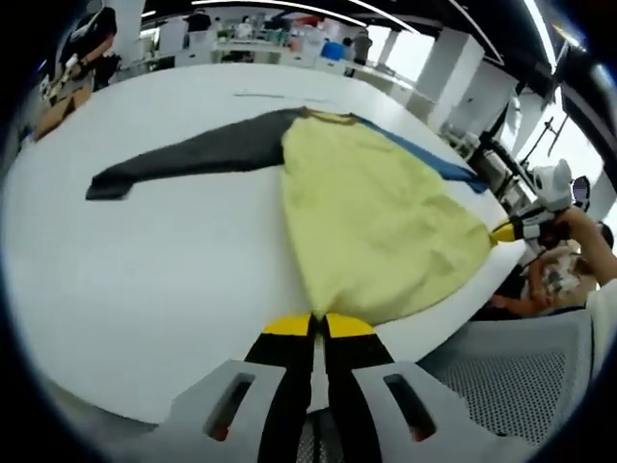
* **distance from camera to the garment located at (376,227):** 22.1 cm
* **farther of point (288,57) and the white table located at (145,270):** Point (288,57)
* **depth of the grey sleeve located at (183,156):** 21.4 cm
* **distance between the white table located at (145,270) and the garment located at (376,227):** 24.2 cm
